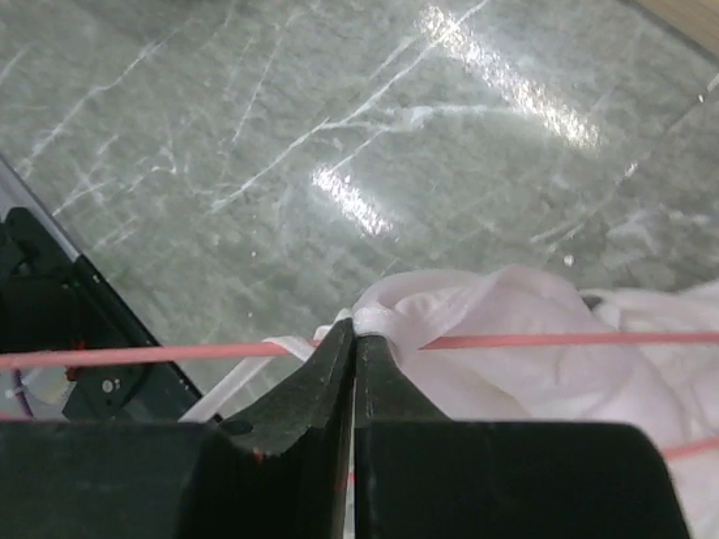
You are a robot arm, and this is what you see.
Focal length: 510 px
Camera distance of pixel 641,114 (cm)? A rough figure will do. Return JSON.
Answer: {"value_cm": 26}
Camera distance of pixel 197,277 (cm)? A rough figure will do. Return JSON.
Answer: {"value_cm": 39}
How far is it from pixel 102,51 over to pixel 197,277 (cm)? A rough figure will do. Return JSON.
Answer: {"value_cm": 20}
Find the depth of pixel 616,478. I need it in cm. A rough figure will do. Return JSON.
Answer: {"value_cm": 3}
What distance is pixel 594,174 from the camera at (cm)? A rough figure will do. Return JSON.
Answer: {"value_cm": 27}
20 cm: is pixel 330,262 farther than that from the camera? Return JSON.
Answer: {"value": true}
